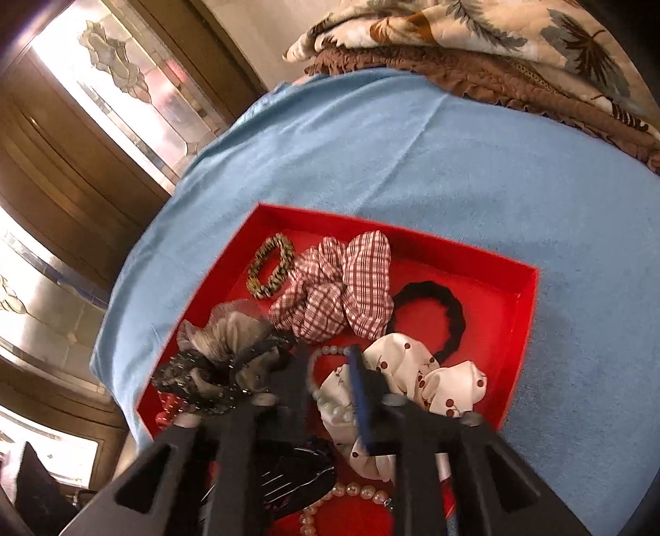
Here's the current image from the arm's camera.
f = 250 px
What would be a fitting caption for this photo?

A robot gripper hovers over a red tray of hair accessories and beads.

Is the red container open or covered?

It is open, with its contents in plain view.

What's the distance to the checked scrunchie at (342, 285) from the camera position (m)?

Roughly 0.157m from the viewpoint.

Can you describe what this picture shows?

A dark gripper reaches over a red tray of scrunchies, hair ties and beaded jewellery on a blue cloth, with patterned fabric behind it and decorative glass panels to the left.

Please determine whether pixel (340, 472) is closer to the camera than pixel (287, 254).

yes

Which of the white cherry-print scrunchie at (437, 384) and the blue cloth at (413, 157) is at the greater distance from the camera?

The more distant is the blue cloth.

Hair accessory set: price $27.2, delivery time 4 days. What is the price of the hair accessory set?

$27.2

